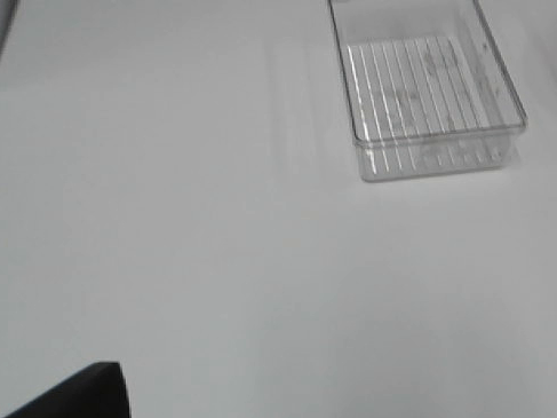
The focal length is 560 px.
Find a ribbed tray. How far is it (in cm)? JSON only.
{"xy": [430, 87], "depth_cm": 51.9}
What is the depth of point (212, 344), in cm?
37.9
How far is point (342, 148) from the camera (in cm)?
47.8
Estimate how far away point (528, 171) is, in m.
0.463
